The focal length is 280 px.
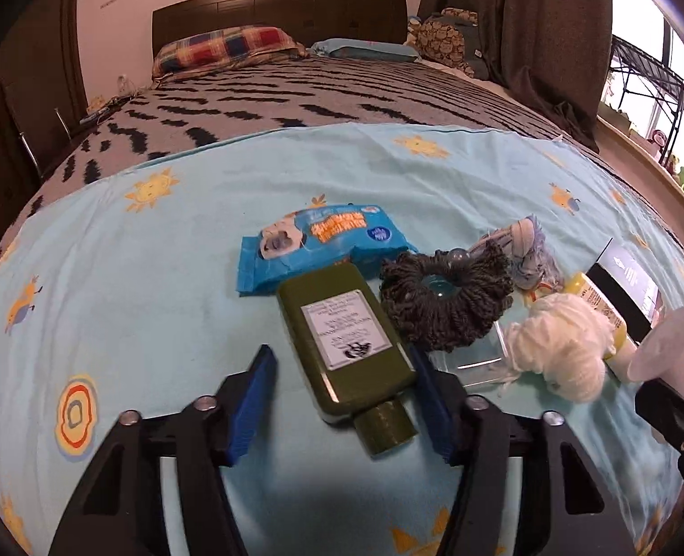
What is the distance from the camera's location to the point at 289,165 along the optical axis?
234mm

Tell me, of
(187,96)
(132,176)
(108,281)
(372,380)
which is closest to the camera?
(372,380)

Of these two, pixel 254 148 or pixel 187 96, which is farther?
pixel 187 96

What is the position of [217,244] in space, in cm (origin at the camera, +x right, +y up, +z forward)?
(-8.1, 2.2, 16.7)

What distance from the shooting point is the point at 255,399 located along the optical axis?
0.285ft

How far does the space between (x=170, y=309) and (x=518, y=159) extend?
40.4cm

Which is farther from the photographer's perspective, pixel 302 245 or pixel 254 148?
pixel 254 148

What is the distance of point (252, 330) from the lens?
0.422 ft

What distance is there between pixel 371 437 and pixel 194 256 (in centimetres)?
14.6

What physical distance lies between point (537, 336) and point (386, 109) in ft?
1.294

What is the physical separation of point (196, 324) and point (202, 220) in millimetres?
91

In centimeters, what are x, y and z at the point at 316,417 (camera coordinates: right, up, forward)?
(-1.1, -5.7, 10.4)

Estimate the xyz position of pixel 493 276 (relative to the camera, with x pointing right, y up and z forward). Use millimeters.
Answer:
(65, 1, 107)

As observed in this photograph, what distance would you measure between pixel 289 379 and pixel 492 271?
0.101 m

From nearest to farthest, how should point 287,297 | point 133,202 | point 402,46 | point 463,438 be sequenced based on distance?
1. point 463,438
2. point 287,297
3. point 133,202
4. point 402,46

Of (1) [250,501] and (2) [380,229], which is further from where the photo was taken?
(2) [380,229]

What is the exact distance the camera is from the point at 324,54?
0.996 metres

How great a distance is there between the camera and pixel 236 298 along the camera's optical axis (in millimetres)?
140

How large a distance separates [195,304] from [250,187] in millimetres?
117

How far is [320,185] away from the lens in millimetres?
211

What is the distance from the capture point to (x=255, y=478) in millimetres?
84

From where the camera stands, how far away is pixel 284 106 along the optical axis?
1.260ft

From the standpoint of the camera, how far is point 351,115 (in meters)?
0.341
